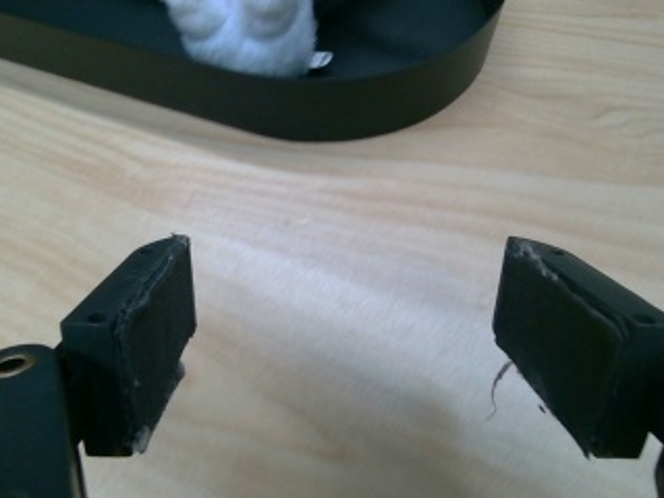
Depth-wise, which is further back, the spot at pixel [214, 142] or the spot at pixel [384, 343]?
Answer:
The spot at pixel [214, 142] is further away.
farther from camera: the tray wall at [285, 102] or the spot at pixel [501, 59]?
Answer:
Probably the spot at pixel [501, 59].
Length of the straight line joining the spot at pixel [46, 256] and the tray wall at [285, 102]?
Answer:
Approximately 100 mm.
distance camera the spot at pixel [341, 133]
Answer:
173 mm, roughly.
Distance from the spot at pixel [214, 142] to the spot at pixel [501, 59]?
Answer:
They're about 129 mm apart.
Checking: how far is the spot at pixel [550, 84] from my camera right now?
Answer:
It's roughly 191 mm from the lens.
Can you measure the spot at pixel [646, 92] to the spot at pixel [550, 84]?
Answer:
Straight line: 37 mm.
